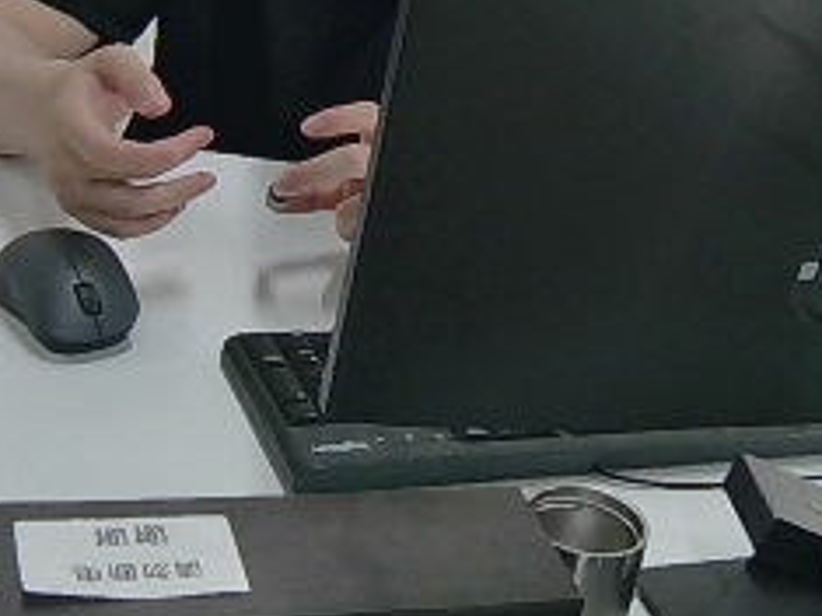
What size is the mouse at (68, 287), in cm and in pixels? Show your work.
True span ~ 6.6 cm
Edge pixels: (26, 330), (111, 245)
Span in the image = sqrt((111 - 26)**2 + (330 - 245)**2) = 120 px
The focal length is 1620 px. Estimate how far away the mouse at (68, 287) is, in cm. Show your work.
Depth = focal length * true span / span in the image = 1620 * 6.6 / 120 = 89.1 cm
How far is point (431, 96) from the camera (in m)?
0.524
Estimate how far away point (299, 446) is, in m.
0.787
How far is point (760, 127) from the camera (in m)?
0.571
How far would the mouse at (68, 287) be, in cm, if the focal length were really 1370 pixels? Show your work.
Depth = focal length * true span / span in the image = 1370 * 6.6 / 120 = 75.3 cm
